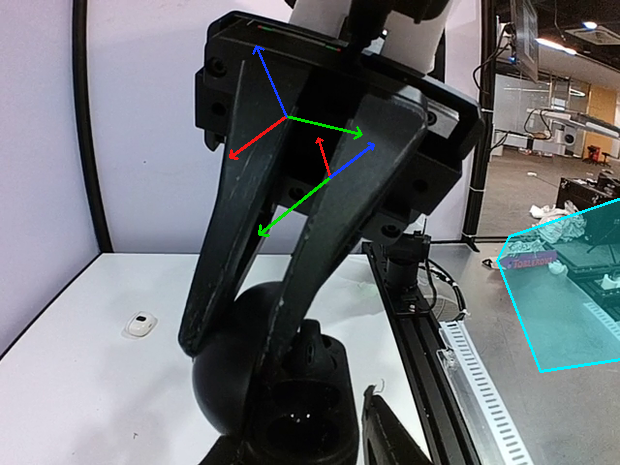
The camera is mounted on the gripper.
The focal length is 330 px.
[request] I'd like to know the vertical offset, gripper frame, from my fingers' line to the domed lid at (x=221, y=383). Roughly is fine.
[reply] Around 3 centimetres up, I think.
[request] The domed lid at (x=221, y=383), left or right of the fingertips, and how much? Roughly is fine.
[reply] 2 centimetres to the left, approximately.
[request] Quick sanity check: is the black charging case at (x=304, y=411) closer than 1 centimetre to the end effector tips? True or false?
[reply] False
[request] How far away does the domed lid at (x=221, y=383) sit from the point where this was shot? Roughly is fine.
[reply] Somewhere near 6 centimetres.
